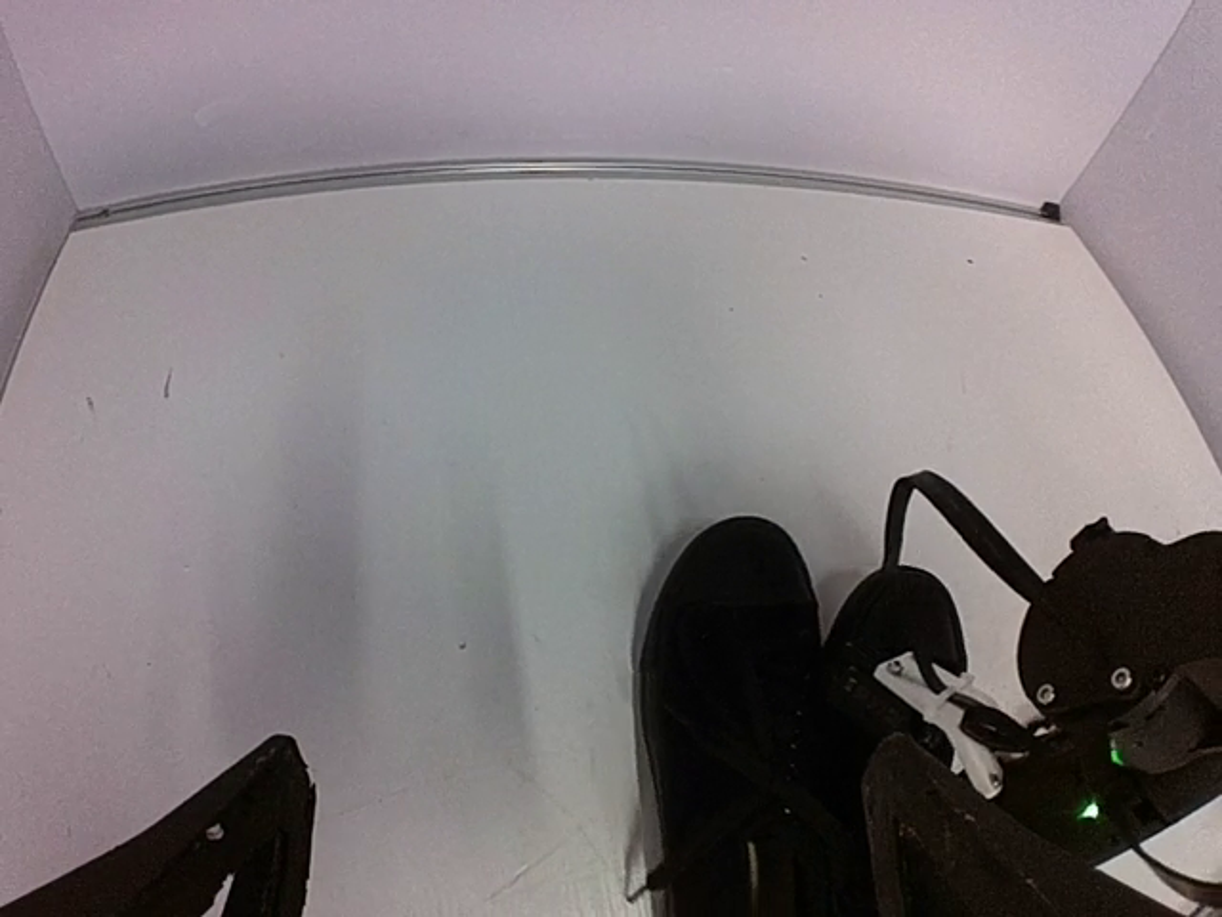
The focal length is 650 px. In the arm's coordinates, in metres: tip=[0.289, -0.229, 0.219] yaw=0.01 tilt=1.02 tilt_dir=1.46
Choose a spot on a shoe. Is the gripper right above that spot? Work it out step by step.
Shoe: pixel (753, 845)
Going straight down, the gripper lands at: (513, 799)
Gap right in the picture ≈ 0.103 m
Gap up in the picture ≈ -0.024 m
Picture right, in the arm's axes = (cos(yaw), sin(yaw)) = (cos(0.01), sin(0.01)) = (1.000, 0.010)
Picture up, in the arm's axes = (-sin(yaw), cos(yaw)) = (-0.010, 1.000)
Move = gap right × picture right + gap up × picture up = 0.103 × (1.000, 0.010) + (-0.024) × (-0.010, 1.000) = (0.103, -0.023) m
New position = tip + move = (0.289, -0.229) + (0.103, -0.023) = (0.392, -0.252) m
Distance to move = √(0.103² + (-0.023)²) = 0.106 m
Lined up (within 0.02 m)? 0.106 ≥ 0.02, so no
